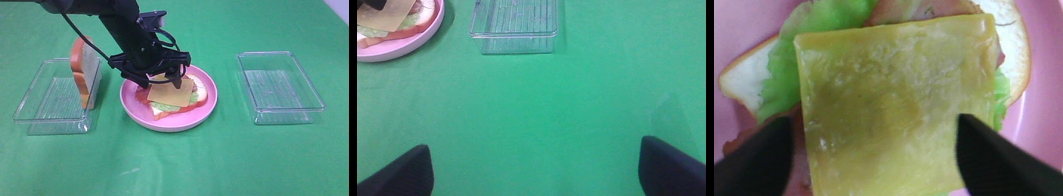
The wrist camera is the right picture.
**Question:** For a straight-on approach to the cheese at <894, 114>, what lateral and vertical repositioning does the gripper need first? Measure in m. Answer in a sentence.
**Answer:** For the TCP to aim directly at the cheese at <894, 114>, the required in-plane correction is 0.01 m to the right and 0.00 m up.

